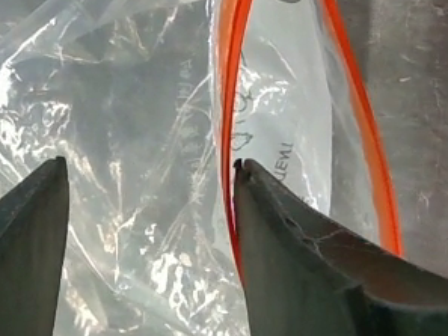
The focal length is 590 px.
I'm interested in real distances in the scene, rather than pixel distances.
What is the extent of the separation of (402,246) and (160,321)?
0.409ft

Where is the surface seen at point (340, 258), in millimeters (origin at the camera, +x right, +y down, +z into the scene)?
(16, 13, 89)

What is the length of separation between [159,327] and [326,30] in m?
0.164

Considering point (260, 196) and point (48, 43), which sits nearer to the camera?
point (260, 196)

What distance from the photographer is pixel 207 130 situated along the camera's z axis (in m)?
0.234

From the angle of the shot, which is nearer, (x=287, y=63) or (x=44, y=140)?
(x=287, y=63)

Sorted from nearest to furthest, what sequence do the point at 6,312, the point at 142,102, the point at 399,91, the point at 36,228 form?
the point at 6,312 < the point at 36,228 < the point at 399,91 < the point at 142,102

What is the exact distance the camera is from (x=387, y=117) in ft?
0.627

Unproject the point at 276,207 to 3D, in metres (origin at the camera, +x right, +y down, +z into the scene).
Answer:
(0.009, 0.007, 0.111)

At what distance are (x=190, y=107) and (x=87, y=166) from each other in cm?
6.9

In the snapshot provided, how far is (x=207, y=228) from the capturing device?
0.246m

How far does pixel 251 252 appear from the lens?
12.5cm

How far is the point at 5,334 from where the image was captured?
0.085m

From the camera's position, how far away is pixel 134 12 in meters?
0.240

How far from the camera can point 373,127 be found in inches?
7.48

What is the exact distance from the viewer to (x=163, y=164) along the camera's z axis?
0.252m

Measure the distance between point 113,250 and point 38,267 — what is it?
0.565 ft
